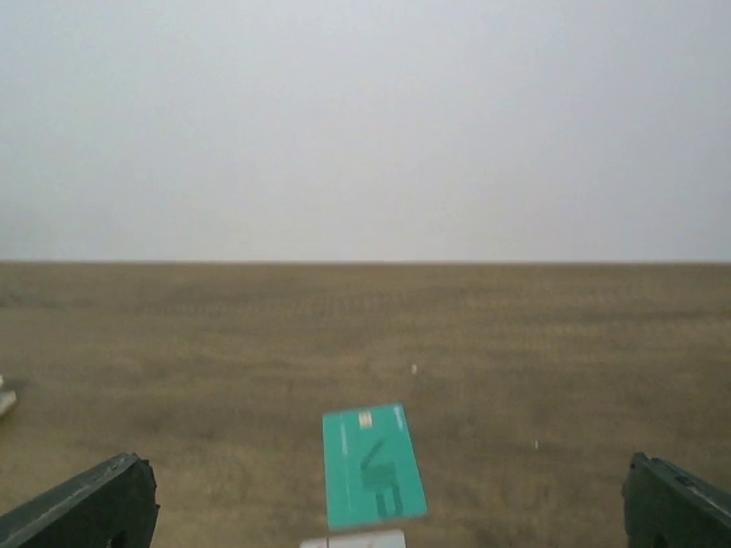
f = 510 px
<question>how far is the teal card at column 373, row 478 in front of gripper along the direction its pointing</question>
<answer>Approx. 152 mm.</answer>
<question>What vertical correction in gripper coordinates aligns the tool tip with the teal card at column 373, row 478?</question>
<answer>145 mm down.</answer>
